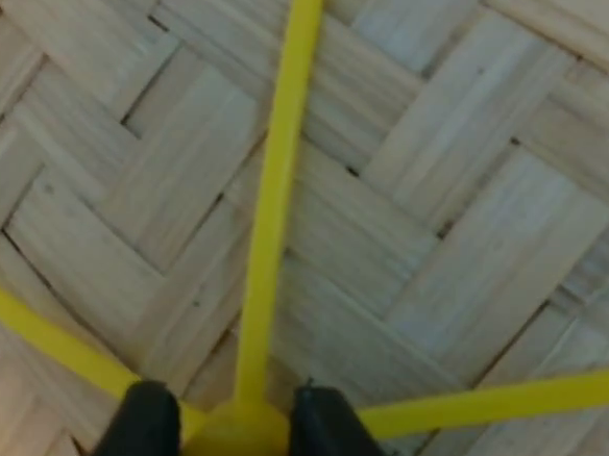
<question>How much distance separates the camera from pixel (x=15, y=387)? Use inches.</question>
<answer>5.5 in</answer>
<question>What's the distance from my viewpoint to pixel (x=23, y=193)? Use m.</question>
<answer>0.141 m</answer>
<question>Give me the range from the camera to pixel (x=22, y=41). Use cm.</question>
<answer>14.5 cm</answer>
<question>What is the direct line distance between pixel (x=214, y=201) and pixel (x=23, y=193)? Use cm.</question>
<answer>3.2 cm</answer>
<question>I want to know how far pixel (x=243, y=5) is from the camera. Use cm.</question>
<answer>13.2 cm</answer>
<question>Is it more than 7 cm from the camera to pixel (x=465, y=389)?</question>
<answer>Yes</answer>
